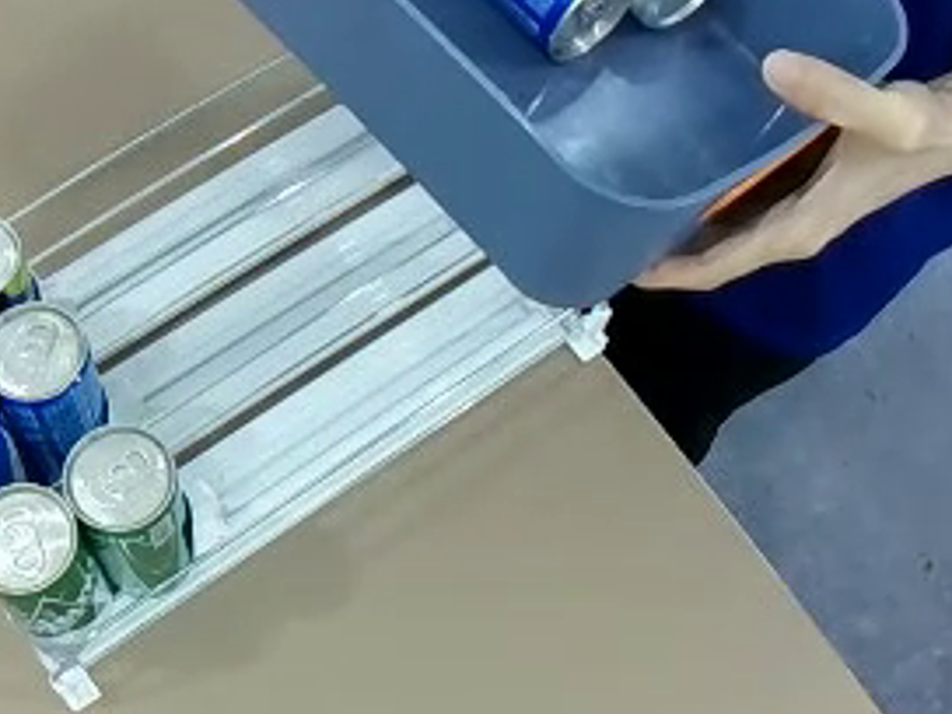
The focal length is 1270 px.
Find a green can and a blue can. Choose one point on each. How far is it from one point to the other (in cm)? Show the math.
Green can: pixel (124, 495), depth ≈ 56.6 cm
Blue can: pixel (40, 369), depth ≈ 58.3 cm
Gap across the image ≈ 7.3 cm
Depth gap = 58.3 - 56.6 = 1.7 cm
Total distance = √(gap across the image² + depth gap²) = √(7.3² + 1.7²) = 7.5 cm
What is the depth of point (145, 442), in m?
0.57
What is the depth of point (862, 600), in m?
1.64
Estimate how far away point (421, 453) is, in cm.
72.5
